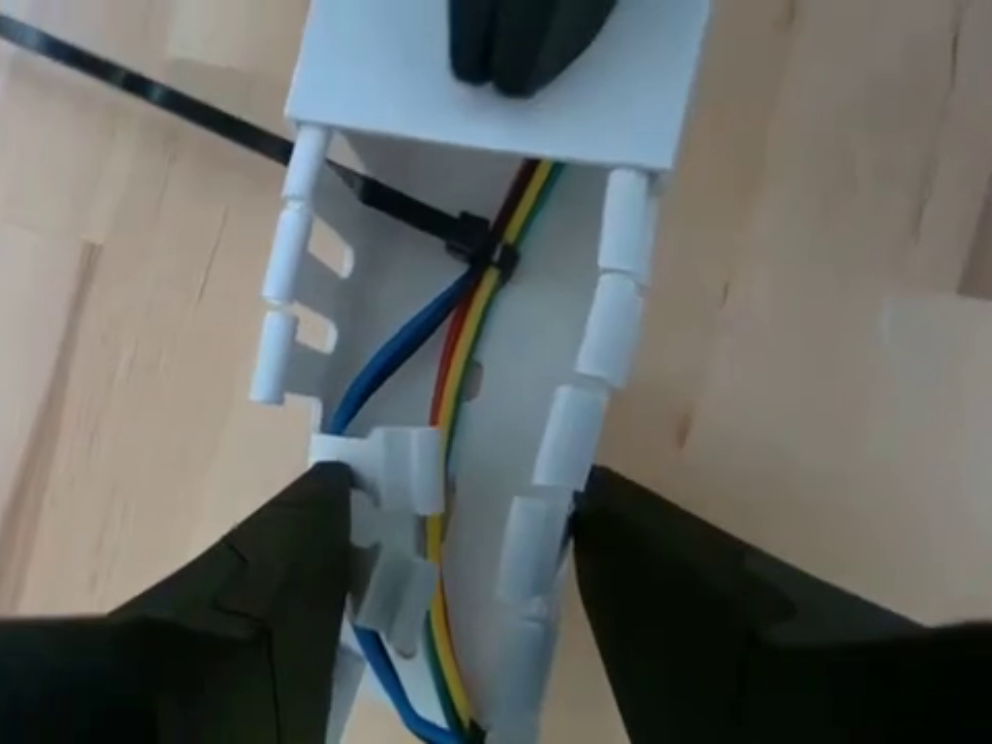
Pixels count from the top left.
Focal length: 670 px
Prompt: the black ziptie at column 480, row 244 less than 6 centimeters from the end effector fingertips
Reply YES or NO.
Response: YES

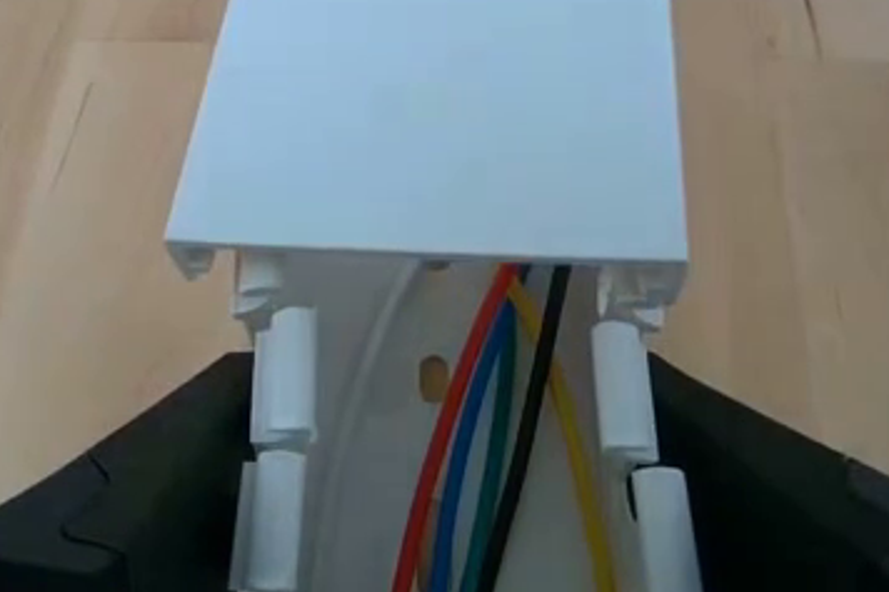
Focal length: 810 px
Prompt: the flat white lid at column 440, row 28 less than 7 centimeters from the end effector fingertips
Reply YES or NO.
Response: YES

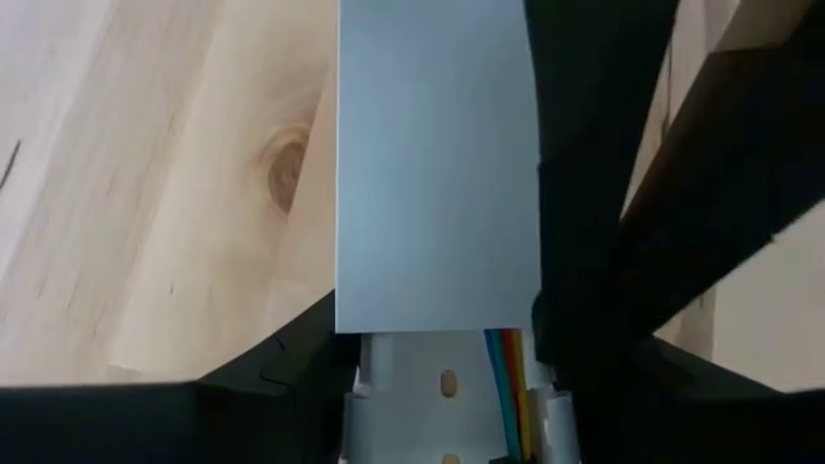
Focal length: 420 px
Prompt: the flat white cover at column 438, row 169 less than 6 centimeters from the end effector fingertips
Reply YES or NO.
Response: YES

